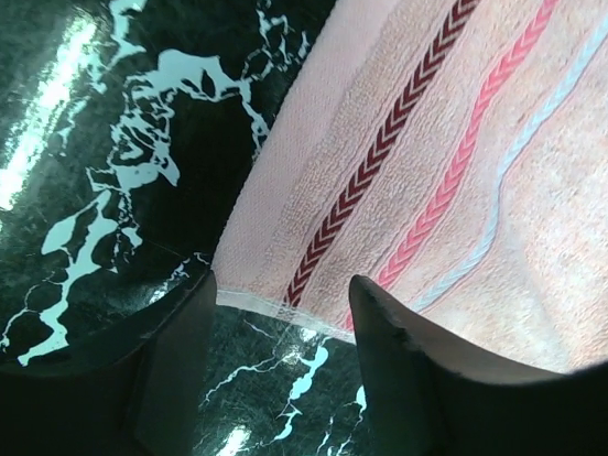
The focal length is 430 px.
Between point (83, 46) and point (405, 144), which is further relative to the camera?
point (405, 144)

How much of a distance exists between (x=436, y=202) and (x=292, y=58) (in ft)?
0.244

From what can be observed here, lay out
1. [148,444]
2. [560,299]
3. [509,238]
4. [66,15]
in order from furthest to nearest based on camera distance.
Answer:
[560,299] → [509,238] → [66,15] → [148,444]

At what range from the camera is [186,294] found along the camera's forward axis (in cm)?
11.8

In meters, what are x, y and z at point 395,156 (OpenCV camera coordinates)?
(0.033, -0.025, 0.155)

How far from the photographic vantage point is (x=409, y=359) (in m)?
0.079

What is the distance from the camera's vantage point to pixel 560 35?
156 millimetres

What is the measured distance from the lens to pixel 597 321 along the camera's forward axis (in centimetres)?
21.7

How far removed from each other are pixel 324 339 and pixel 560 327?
11.7 cm

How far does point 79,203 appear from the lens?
0.448ft

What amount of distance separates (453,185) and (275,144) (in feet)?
0.225

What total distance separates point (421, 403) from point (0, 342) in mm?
146

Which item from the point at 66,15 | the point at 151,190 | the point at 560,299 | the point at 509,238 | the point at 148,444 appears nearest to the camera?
the point at 148,444

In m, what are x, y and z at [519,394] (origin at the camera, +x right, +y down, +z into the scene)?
(0.022, 0.017, 0.044)

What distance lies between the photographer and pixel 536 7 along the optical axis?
0.150 meters

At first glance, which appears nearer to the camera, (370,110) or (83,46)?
(83,46)

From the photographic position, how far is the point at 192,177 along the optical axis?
0.473ft

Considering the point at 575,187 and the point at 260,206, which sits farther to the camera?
the point at 575,187

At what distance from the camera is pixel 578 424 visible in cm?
3.8

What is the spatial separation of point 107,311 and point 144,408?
0.297 feet

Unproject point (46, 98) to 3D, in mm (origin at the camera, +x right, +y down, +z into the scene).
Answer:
(-76, -38, 124)

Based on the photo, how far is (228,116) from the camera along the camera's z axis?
0.141 metres

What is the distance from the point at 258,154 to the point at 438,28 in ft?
0.241
